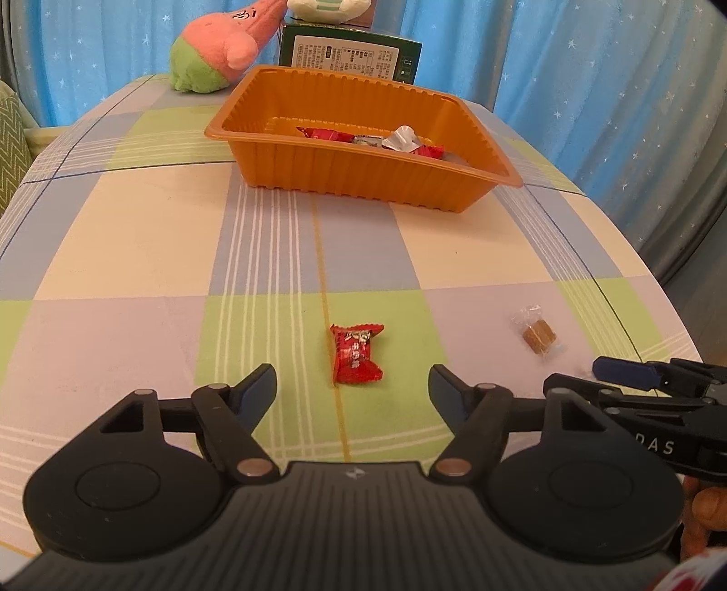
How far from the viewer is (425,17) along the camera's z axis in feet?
2.024

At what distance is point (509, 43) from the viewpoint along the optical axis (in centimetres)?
55.9

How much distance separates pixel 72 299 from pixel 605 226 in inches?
24.18

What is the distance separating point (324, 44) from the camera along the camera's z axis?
378mm

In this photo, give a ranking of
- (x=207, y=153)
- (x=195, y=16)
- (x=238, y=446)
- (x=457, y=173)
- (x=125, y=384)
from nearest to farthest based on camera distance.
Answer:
(x=238, y=446) → (x=125, y=384) → (x=457, y=173) → (x=207, y=153) → (x=195, y=16)

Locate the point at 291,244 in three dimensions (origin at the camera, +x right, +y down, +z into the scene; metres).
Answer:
(-0.048, -0.032, 0.248)

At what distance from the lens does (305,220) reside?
0.269m

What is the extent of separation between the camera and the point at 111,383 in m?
0.149

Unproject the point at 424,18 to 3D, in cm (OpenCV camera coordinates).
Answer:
(16.7, -65.1, 61.8)

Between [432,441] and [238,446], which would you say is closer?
[238,446]

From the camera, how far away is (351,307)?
0.220m

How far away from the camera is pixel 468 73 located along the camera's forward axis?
26.65 inches

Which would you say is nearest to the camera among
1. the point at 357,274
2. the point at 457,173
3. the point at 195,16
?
the point at 357,274

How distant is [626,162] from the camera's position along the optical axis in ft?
2.497

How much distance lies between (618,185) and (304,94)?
103.8cm

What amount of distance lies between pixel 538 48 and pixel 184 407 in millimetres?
971

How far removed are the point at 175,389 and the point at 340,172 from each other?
20.5cm

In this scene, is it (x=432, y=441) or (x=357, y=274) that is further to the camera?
(x=357, y=274)

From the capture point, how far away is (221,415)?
0.258ft

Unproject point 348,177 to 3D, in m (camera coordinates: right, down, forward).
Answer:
(-0.005, -0.092, 0.276)

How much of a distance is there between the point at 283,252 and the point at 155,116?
0.330m

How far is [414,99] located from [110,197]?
1.201 feet

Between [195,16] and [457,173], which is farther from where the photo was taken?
[195,16]
